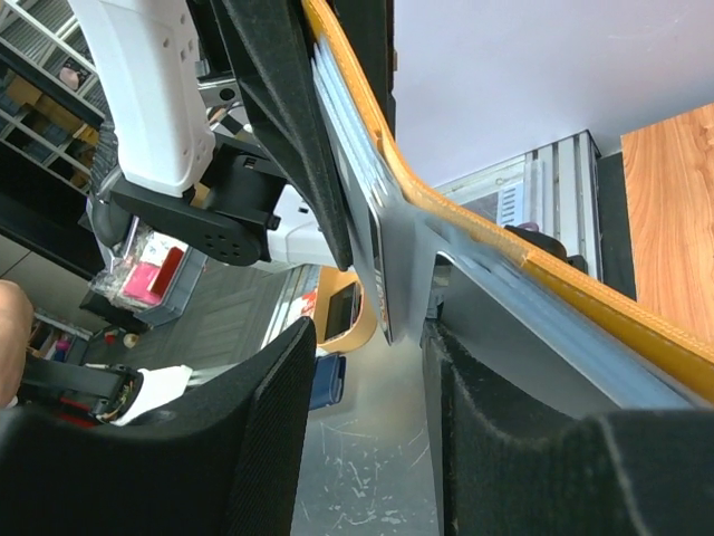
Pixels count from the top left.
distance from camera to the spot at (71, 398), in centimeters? It's 89.6 cm away.
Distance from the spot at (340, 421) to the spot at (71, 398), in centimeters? Roughly 55.5 cm.
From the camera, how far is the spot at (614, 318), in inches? The depth is 3.8 in.
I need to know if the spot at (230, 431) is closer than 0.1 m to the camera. Yes.
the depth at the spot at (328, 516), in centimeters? 56.5 cm or so.
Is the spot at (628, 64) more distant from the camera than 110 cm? No.
